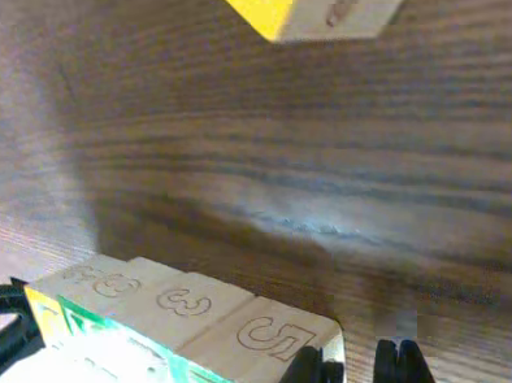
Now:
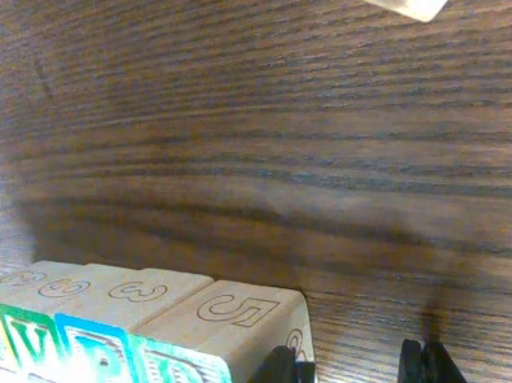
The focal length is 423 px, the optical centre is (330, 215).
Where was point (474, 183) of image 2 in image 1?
[424, 193]
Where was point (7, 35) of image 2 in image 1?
[34, 40]
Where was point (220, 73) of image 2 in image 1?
[204, 80]
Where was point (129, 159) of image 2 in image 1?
[137, 154]
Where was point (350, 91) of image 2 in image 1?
[312, 101]
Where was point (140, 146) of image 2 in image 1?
[146, 143]
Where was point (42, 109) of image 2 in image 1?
[67, 107]
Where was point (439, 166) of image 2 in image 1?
[393, 175]
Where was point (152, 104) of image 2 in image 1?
[152, 106]
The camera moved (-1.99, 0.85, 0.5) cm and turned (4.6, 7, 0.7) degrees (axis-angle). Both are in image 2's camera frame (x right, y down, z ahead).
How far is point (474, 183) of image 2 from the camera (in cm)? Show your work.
Match in image 1: (424, 193)
Lens distortion: small
Corrected for the turn = (424, 193) rotated by (-4.6, -7, -0.7) degrees = (371, 226)
Disparity in x = 371 - 474 = -103 px
Pixels from centre = 371 - 330 = 41 px
Depth = (focal length * move right - pixels from centre * move ahead) / disparity = (423 * (-1.99) - 41 * 0.5) / (-103) = (-841.77 - 20.5) / (-103) = -862.27 / (-103) = 8.4 cm
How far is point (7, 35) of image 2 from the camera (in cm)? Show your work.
Match in image 1: (34, 40)
Lens distortion: small
Corrected for the turn = (34, 40) rotated by (-4.6, -7, -0.7) degrees = (-42, 68)
Disparity in x = -42 - 7 = -49 px
Pixels from centre = -42 - 330 = -372 px
Depth = (focal length * move right - pixels from centre * move ahead) / disparity = (423 * (-1.99) - (-372) * 0.5) / (-49) = (-841.77 - (-186)) / (-49) = -655.77 / (-49) = 13.4 cm
